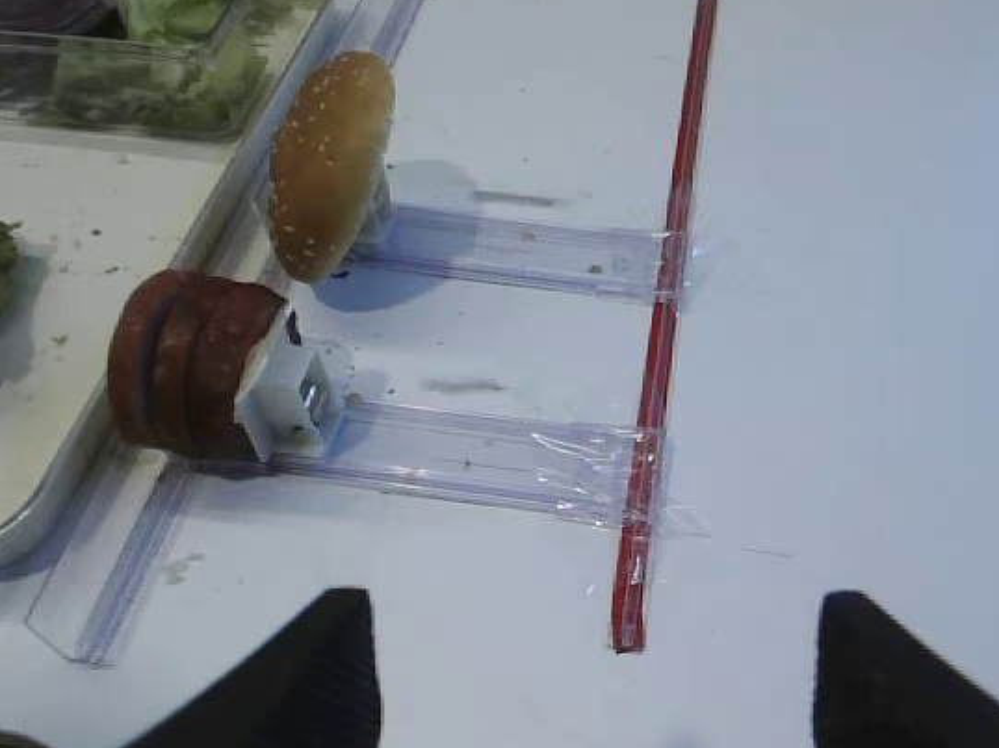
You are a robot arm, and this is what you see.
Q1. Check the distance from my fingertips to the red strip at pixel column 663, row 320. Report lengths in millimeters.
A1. 273 mm

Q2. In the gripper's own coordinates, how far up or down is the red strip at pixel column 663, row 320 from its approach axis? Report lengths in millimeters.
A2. 32 mm down

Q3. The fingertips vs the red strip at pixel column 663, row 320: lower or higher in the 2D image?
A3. lower

